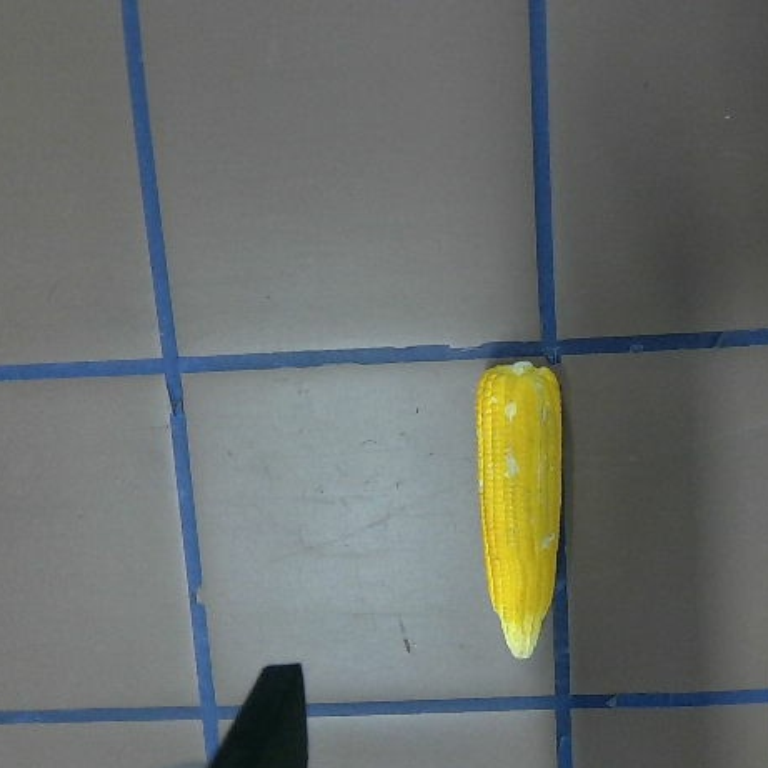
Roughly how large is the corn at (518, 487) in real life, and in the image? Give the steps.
Real span ≈ 17.9 cm
Edge pixels: (518, 364), (518, 657)
Span in pixels = 657 - 364 = 293 px
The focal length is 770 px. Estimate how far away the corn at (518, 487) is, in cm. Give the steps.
Distance from the camera = focal length * real span / span in pixels = 770 * 17.9 / 293 = 47.0 cm
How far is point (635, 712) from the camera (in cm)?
51.5
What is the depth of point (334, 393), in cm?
48.5
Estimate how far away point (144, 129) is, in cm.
46.1
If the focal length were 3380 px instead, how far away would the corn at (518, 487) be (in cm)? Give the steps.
Distance from the camera = focal length * real span / span in pixels = 3380 * 17.9 / 293 = 206.5 cm
